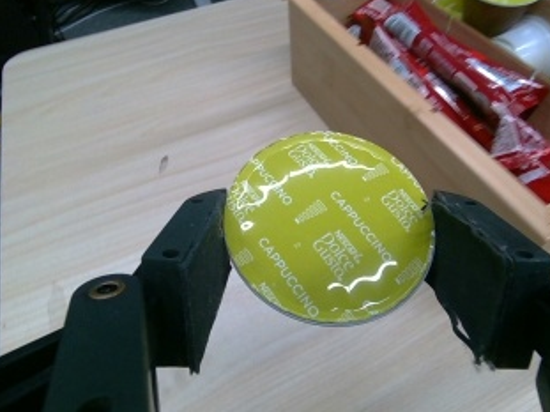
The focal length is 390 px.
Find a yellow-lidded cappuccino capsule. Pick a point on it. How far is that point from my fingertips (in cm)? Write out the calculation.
Where the fingertips would meet: pixel (329, 225), depth ~ 11.4 cm
Yellow-lidded cappuccino capsule: pixel (329, 230), depth ~ 8.6 cm
Forward = object depth - fingertip depth = 8.6 - 11.4 = -2.8 cm
Right of the fingertips ~ -0.2 cm
Down from the fingertips ~ -0.1 cm
Total distance = sqrt(forward**2 + right**2 + down**2) = sqrt((-2.8)**2 + (-0.2)**2 + (-0.1)**2) = 2.8 cm
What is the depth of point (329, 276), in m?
0.082
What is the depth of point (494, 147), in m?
0.176
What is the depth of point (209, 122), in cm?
30.6
